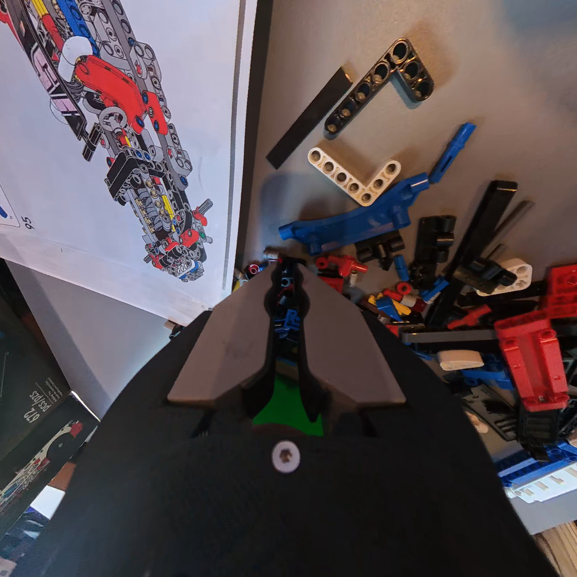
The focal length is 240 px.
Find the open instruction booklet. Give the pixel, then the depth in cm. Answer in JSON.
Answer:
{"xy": [125, 125], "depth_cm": 11.5}

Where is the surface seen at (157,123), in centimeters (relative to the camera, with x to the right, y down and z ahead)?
(-6.0, -7.6, 11.1)

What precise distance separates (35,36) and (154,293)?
13.7cm

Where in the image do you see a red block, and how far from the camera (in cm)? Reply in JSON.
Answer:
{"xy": [530, 359], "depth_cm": 14.7}

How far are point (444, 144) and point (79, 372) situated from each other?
390 millimetres

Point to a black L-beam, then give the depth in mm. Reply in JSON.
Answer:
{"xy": [384, 84], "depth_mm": 101}

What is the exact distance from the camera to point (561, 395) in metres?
0.155

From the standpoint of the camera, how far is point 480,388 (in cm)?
16.8

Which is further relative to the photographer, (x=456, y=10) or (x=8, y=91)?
(x=8, y=91)

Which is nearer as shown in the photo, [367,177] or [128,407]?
[128,407]

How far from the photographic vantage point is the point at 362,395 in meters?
0.065

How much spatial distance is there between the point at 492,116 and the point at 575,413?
207 millimetres

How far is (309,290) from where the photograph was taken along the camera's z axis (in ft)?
0.351

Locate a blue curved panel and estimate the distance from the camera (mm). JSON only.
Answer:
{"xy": [353, 218], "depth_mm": 131}

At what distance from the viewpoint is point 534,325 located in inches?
5.06

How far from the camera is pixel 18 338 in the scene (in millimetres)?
242

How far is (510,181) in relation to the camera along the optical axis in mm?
108

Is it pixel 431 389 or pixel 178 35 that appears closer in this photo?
pixel 431 389

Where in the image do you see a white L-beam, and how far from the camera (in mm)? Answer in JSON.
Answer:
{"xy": [353, 181], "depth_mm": 117}

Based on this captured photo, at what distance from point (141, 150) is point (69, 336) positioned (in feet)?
0.743

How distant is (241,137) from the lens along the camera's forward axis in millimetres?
101

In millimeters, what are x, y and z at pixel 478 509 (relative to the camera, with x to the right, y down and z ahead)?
(36, 42, 46)
